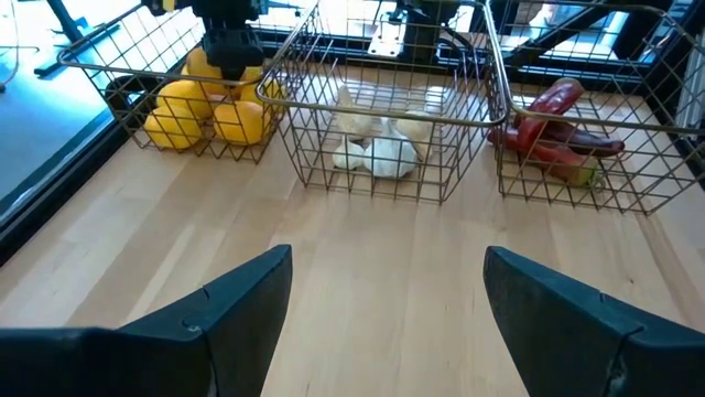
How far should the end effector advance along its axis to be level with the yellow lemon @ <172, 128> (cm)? about 32.7 cm
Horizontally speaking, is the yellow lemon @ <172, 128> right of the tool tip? nope
